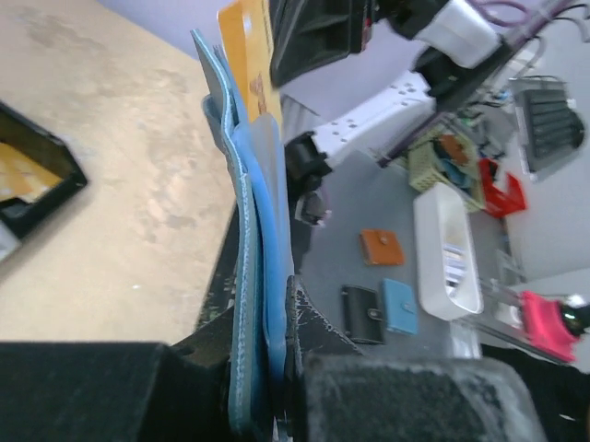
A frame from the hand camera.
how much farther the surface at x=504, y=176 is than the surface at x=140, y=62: 235 cm.
